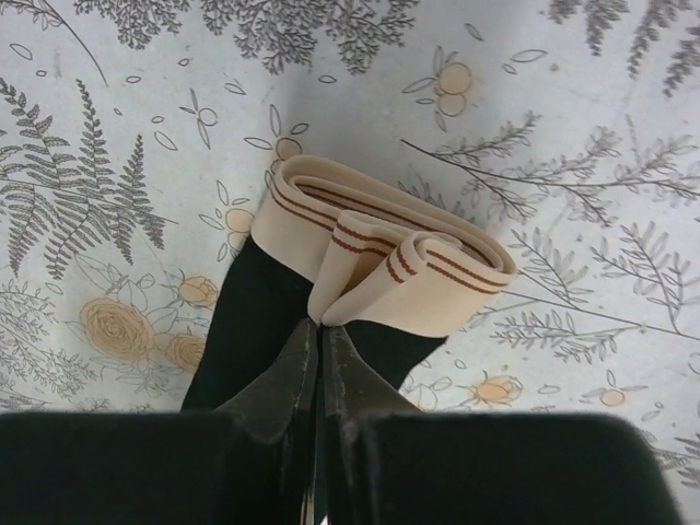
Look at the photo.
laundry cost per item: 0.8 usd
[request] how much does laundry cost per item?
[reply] 0.8 usd
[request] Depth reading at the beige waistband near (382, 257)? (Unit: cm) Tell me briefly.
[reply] Estimated at 14.4 cm.
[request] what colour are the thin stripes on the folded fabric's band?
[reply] the thin stripes are reddish brown.
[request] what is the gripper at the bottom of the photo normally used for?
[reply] it's used for grabbing and holding things.
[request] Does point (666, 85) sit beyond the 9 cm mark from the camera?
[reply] Yes
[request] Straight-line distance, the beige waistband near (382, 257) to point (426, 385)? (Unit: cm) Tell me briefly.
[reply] Best guess: 9.6 cm.
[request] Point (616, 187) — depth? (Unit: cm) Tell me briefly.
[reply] 16.1 cm, roughly.
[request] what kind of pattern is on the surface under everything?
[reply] a floral and leafy print
